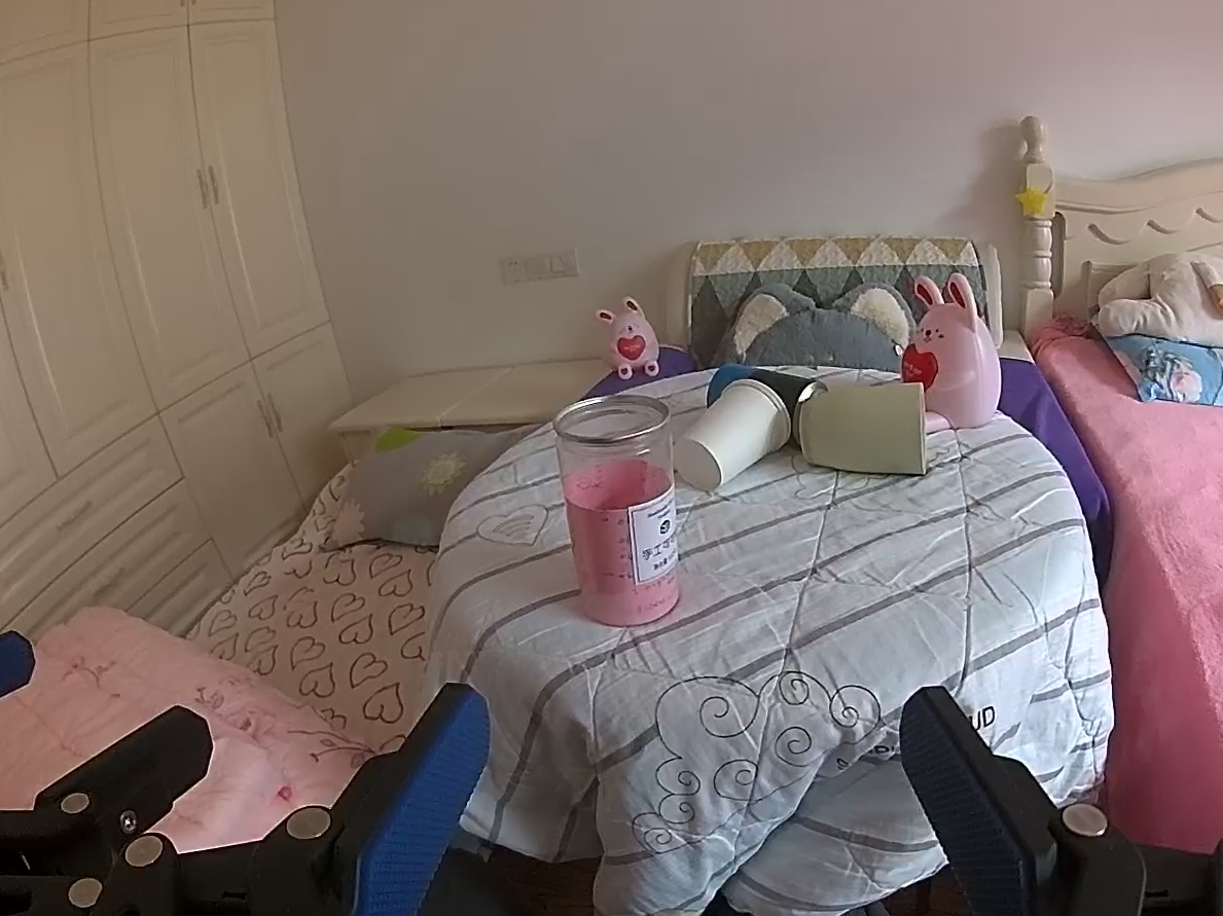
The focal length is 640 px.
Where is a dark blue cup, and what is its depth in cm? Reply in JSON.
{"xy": [754, 379], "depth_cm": 58.2}
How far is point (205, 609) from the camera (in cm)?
155.2
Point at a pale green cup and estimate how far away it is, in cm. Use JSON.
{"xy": [865, 431], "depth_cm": 49.7}
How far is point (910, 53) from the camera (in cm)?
106.0
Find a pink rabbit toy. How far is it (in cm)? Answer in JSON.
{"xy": [954, 347], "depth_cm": 54.8}
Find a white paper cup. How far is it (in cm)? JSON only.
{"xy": [735, 431], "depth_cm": 52.6}
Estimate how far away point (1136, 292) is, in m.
1.059
